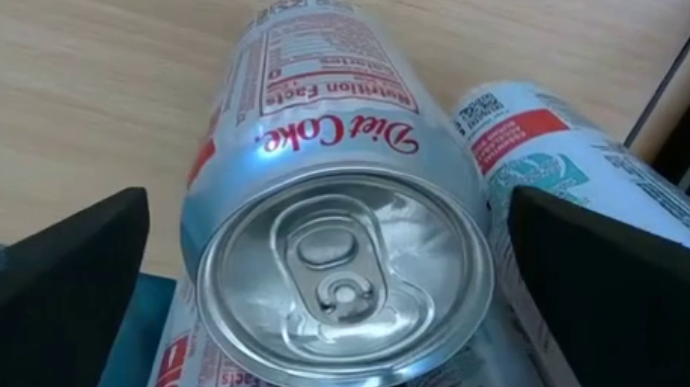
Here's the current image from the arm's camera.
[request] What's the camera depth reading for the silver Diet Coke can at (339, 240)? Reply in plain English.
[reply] The distance from the camera to the silver Diet Coke can at (339, 240) is 8.9 cm.
